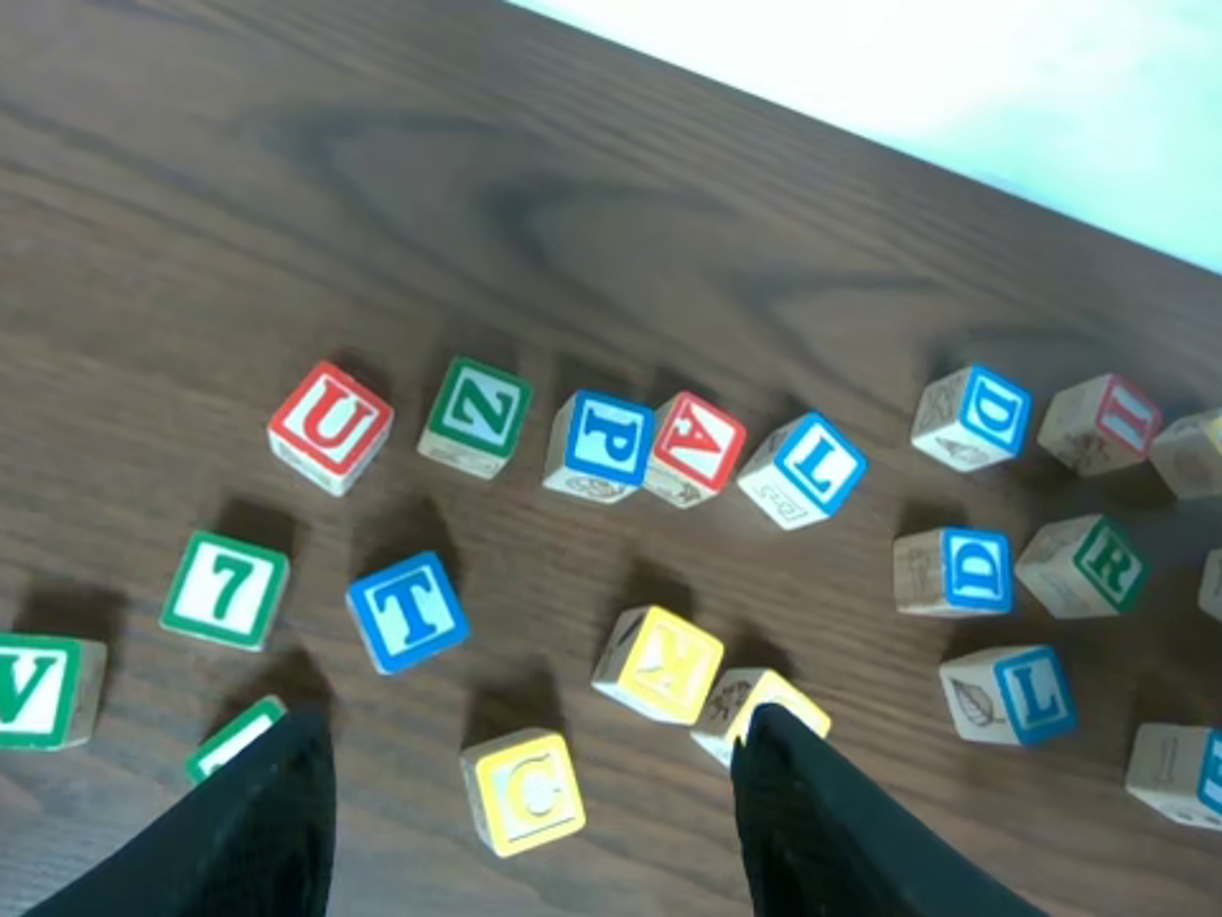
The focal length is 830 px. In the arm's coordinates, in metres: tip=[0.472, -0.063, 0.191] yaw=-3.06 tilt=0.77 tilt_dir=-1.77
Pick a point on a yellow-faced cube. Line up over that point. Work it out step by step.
Yellow-faced cube: pixel (515, 767)
Where the gripper would land: (371, 714)
Error right in the image ≈ 0.042 m
Error up in the image ≈ -0.014 m
Image right, in the arm's axes = (cos(yaw), sin(yaw)) = (cos(-3.06), sin(-3.06)) = (-0.997, -0.082)
Image up, in the arm's axes = (-sin(yaw), cos(yaw)) = (0.082, -0.997)
Move = error right * image right + error up * image up = 0.042 * (-0.997, -0.082) + (-0.014) * (0.082, -0.997) = (-0.043, 0.011) m
New position = tip + move = (0.472, -0.063) + (-0.043, 0.011) = (0.429, -0.052) m
Length of the move = sqrt((-0.043)^2 + 0.011^2) = 0.044 m
Already lined up (within 0.02 m)? 0.044 >= 0.02, so no
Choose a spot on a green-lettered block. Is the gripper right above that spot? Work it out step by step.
Green-lettered block: pixel (29, 676)
Where the gripper would land: (371, 714)
Error right in the image ≈ -0.099 m
Error up in the image ≈ 0.010 m
Image right, in the arm's axes = (cos(yaw), sin(yaw)) = (cos(-3.06), sin(-3.06)) = (-0.997, -0.082)
Image up, in the arm's axes = (-sin(yaw), cos(yaw)) = (0.082, -0.997)
Move = error right * image right + error up * image up = -0.099 * (-0.997, -0.082) + 0.010 * (0.082, -0.997) = (0.100, -0.002) m
New position = tip + move = (0.472, -0.063) + (0.100, -0.002) = (0.572, -0.065) m
Length of the move = sqrt(0.100^2 + (-0.002)^2) = 0.100 m
Lined up (within 0.02 m)? 0.100 >= 0.02, so no
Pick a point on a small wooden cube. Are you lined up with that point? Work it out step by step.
Small wooden cube: pixel (1195, 775)
Where the gripper would land: (371, 714)
Error right in the image ≈ 0.313 m
Error up in the image ≈ -0.021 m
Image right, in the arm's axes = (cos(yaw), sin(yaw)) = (cos(-3.06), sin(-3.06)) = (-0.997, -0.082)
Image up, in the arm's axes = (-sin(yaw), cos(yaw)) = (0.082, -0.997)
Move = error right * image right + error up * image up = 0.313 * (-0.997, -0.082) + (-0.021) * (0.082, -0.997) = (-0.314, -0.005) m
New position = tip + move = (0.472, -0.063) + (-0.314, -0.005) = (0.158, -0.068) m
Length of the move = sqrt((-0.314)^2 + (-0.005)^2) = 0.314 m
Lined up (within 0.02 m)? 0.314 >= 0.02, so no
